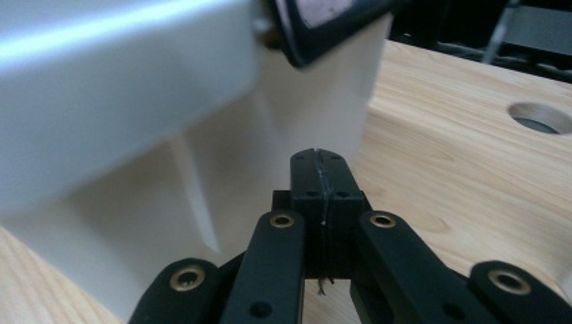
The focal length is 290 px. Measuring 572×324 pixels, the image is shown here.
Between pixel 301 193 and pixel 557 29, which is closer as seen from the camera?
pixel 301 193

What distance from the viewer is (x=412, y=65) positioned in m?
0.328

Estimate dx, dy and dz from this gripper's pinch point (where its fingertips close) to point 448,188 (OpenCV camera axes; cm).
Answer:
(9.9, 0.9, 8.0)

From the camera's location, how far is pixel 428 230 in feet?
0.555

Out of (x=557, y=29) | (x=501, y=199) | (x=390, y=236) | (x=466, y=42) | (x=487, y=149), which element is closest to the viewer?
(x=390, y=236)

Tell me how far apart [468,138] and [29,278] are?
298 mm

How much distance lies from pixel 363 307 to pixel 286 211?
0.030 meters

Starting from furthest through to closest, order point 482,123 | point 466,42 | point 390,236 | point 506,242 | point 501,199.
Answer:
point 466,42 > point 482,123 > point 501,199 > point 506,242 > point 390,236

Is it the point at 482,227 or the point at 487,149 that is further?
the point at 487,149

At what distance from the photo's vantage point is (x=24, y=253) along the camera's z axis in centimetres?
15.9

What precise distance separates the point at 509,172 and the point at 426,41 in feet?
4.746

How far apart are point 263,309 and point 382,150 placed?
0.191 metres

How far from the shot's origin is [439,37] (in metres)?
1.372

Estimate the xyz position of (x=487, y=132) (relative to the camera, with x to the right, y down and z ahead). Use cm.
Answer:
(16.4, -2.4, 23.5)

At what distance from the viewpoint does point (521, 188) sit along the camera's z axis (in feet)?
0.629

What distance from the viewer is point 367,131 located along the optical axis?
0.781ft

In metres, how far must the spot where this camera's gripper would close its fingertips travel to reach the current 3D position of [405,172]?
0.119

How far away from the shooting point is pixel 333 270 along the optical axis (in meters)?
0.082

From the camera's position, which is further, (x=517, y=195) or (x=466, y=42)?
(x=466, y=42)

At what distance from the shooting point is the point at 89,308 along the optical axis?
0.138 metres

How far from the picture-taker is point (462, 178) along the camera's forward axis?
198 mm

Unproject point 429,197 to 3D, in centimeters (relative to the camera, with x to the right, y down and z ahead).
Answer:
(9.3, 2.2, 18.6)

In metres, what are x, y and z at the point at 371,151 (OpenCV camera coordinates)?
(0.065, -0.008, 0.220)

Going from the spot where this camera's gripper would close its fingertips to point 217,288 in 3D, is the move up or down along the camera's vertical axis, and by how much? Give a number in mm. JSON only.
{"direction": "down", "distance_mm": 16}

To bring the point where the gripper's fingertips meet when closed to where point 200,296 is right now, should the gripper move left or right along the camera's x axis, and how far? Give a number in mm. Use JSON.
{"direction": "left", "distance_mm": 25}

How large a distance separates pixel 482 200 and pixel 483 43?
4.808 feet
